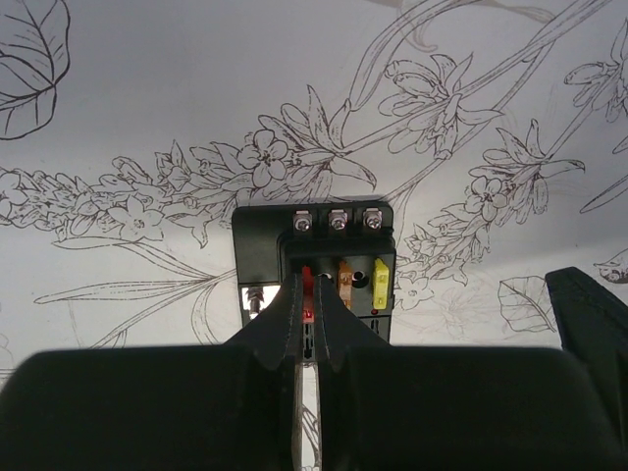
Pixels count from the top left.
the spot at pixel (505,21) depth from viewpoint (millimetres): 147
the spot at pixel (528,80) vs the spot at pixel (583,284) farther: spot at pixel (528,80)
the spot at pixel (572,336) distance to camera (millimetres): 141
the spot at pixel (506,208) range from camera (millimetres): 178
